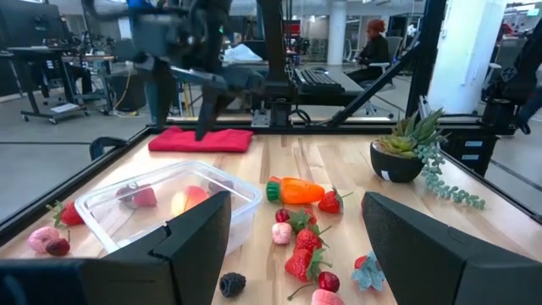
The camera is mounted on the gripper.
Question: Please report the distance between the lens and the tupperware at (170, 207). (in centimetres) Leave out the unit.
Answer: 38.1

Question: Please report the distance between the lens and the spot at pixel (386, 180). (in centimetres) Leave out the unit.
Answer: 50.9

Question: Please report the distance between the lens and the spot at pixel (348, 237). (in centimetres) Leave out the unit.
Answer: 36.8

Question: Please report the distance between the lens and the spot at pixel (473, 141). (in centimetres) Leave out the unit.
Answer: 77.4

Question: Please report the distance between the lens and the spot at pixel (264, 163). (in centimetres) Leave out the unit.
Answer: 58.8

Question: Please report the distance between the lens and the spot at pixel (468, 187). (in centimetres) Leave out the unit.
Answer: 48.8

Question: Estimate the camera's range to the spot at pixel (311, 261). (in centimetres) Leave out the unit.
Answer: 28.9

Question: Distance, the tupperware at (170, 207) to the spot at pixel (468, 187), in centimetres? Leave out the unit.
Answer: 50.6

